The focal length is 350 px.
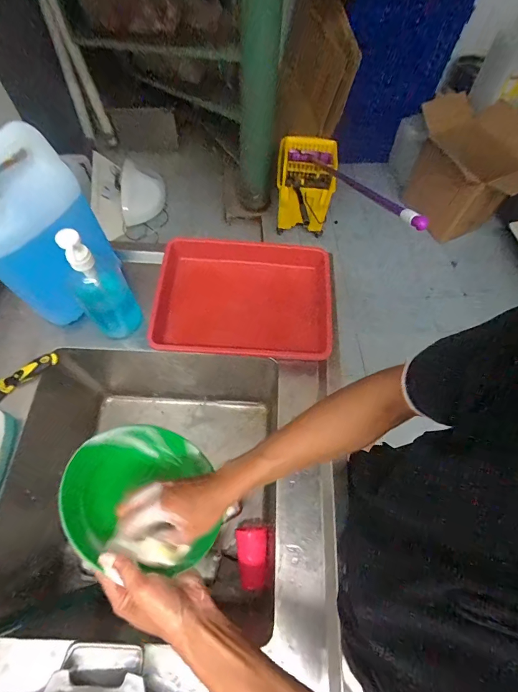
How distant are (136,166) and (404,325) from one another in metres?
1.694

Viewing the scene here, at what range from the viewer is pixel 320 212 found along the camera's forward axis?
173.2 centimetres

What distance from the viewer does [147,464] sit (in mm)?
525

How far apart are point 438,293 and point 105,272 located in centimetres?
171.1

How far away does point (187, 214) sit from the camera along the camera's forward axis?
206.4 cm

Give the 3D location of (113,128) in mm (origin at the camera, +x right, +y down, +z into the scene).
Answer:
(-885, -1315, 2143)

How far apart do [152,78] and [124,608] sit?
1.982 meters

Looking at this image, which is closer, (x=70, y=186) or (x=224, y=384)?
(x=70, y=186)

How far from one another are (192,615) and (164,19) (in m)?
1.790

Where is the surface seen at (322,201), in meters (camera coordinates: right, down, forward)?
(0.298, -0.683, 1.669)

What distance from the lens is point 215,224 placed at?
6.897 ft

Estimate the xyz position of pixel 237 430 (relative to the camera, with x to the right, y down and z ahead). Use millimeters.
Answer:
(-58, 226, 949)

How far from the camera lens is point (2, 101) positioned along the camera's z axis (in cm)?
154.0

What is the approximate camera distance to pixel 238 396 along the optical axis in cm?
94.4

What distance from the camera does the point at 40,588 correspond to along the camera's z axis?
604mm

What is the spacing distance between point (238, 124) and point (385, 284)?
3.354ft

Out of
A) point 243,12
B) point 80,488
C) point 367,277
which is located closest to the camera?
point 80,488

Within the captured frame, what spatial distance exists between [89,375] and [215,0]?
131.7cm

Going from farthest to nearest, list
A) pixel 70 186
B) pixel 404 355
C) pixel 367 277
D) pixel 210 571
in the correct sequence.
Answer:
pixel 404 355, pixel 367 277, pixel 210 571, pixel 70 186

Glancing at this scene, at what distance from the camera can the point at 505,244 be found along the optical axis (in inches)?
67.68

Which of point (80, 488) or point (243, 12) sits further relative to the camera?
point (243, 12)

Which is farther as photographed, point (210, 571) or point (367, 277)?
point (367, 277)

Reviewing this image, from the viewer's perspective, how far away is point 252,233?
2.070 metres
